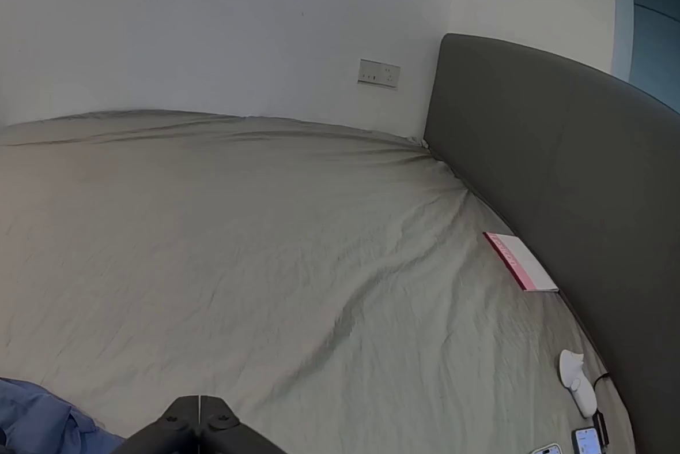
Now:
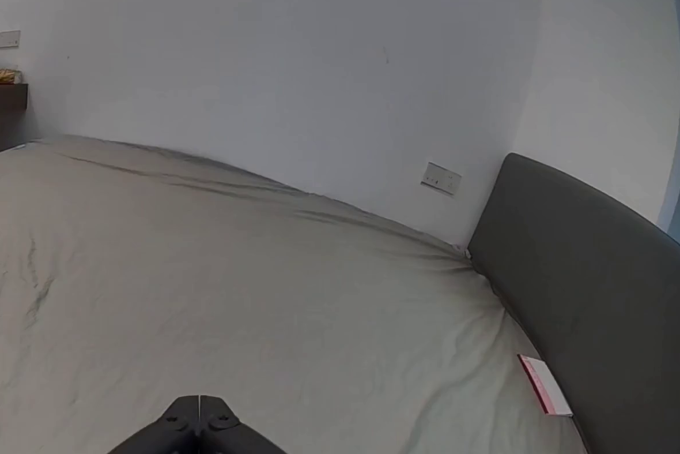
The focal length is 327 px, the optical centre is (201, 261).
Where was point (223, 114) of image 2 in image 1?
[144, 64]
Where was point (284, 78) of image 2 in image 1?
[192, 13]
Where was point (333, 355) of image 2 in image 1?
[251, 258]
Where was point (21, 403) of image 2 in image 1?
out of view
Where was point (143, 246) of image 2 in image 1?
[71, 203]
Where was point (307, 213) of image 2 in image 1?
[240, 135]
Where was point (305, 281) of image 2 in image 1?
[228, 197]
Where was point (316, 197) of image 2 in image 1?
[253, 119]
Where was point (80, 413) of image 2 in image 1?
[13, 352]
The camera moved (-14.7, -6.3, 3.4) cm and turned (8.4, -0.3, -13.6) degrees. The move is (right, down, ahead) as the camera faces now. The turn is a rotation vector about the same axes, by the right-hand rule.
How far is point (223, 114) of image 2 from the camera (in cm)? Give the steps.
Same point in image 1: (144, 64)
Lens distortion: too large to triangulate
Depth by eye ≈ 125.2 cm
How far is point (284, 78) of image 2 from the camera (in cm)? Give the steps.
Same point in image 1: (192, 13)
Lens distortion: too large to triangulate
Depth by eye ≈ 111.9 cm
